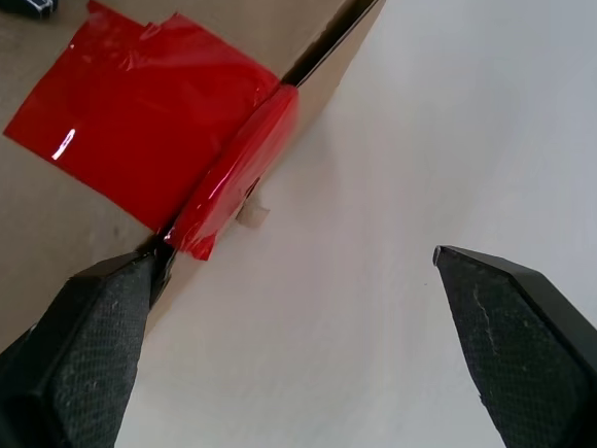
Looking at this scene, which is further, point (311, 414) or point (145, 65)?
point (311, 414)

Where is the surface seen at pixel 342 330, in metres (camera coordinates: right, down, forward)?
(0.017, 0.042, 0.161)

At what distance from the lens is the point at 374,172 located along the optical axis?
6.80 inches

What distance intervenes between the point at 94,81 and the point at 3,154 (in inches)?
1.09

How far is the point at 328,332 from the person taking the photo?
6.35 inches

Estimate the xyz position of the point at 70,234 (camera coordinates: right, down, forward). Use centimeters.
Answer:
(-5.3, 0.2, 9.1)

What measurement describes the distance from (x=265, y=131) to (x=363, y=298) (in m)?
0.090

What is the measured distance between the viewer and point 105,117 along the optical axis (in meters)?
0.095

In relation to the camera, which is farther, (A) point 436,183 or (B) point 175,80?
(A) point 436,183

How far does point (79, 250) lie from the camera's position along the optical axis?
0.297ft

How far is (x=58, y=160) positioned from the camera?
0.093m

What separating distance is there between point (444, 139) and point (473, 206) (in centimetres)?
3.2

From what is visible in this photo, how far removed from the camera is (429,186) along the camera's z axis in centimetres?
17.3

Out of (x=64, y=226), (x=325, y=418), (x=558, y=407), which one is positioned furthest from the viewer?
(x=325, y=418)

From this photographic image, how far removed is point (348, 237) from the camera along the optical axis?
0.167 meters

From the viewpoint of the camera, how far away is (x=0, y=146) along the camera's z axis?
0.093 m

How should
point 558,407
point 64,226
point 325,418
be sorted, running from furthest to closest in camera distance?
point 325,418
point 64,226
point 558,407

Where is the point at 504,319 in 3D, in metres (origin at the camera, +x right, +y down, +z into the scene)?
(0.038, 0.018, 0.075)

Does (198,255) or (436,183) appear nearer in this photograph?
(198,255)

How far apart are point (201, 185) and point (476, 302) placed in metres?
0.065

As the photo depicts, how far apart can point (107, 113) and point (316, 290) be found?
10.2 cm

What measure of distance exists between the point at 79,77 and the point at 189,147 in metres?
0.034

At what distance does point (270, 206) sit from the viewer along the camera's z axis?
6.62 inches
